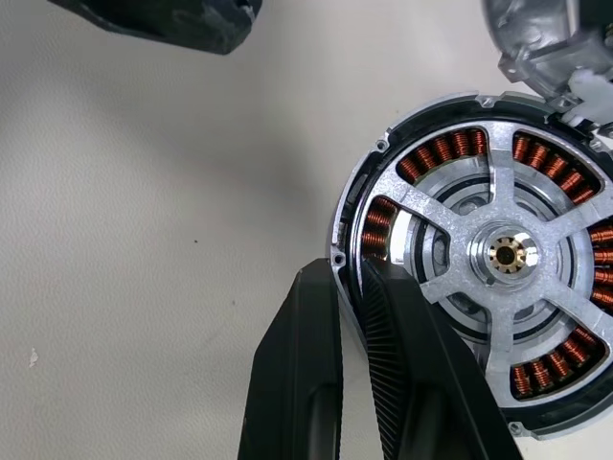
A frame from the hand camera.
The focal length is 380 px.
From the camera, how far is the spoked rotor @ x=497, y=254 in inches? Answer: 3.7
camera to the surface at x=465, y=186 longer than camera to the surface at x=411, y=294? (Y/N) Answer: Y
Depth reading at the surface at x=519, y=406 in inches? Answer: 3.7
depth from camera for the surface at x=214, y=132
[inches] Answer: 4.5
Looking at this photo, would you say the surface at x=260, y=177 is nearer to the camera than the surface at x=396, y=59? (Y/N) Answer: Y
